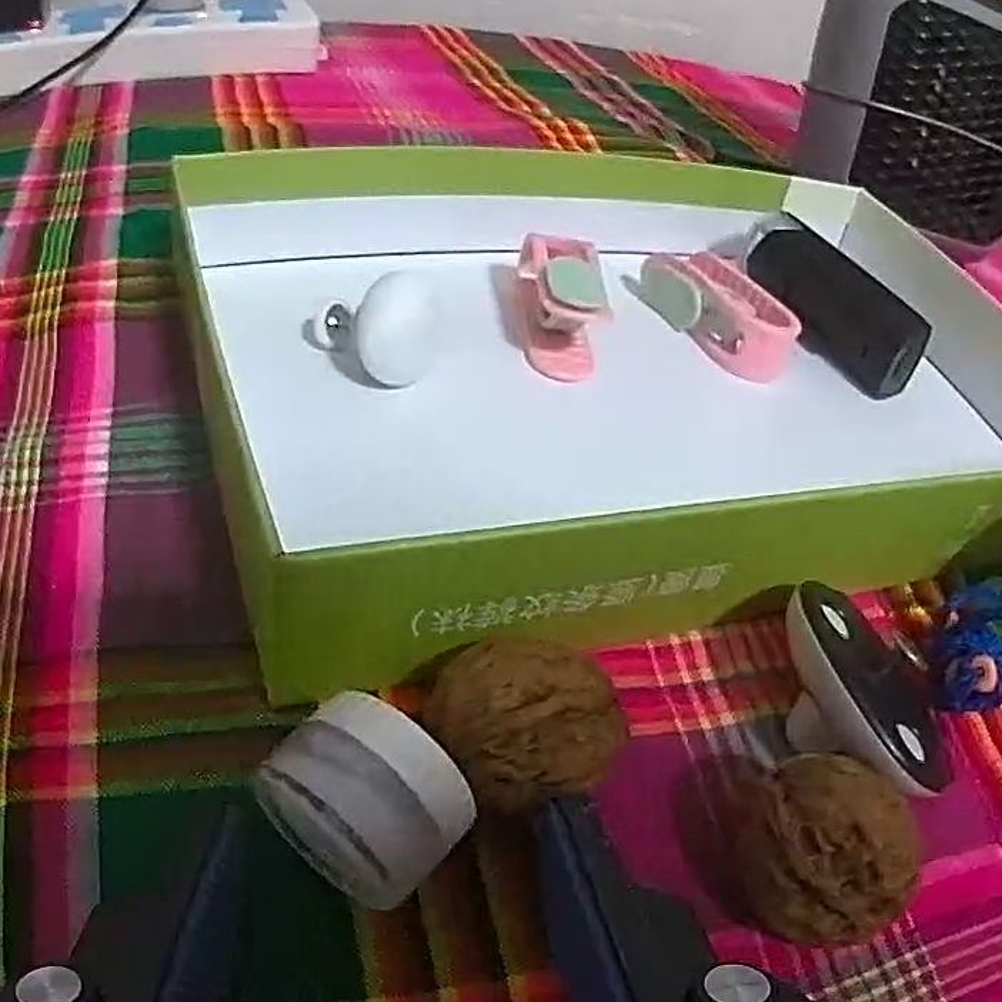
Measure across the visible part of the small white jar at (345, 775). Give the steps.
Real size ≈ 2.6 cm
Edge pixels: (296, 726), (435, 866)
Size in the image = √((435 - 296)² + (866 - 726)²) = 197 px
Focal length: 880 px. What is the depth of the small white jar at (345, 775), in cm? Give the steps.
Depth = focal length · real size / size in the image = 880 · 2.6 / 197 = 11.6 cm
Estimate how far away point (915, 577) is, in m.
0.175
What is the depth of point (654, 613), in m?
0.149
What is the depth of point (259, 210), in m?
0.220
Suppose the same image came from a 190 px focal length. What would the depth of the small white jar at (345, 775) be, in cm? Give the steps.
Depth = focal length · real size / size in the image = 190 · 2.6 / 197 = 2.5 cm
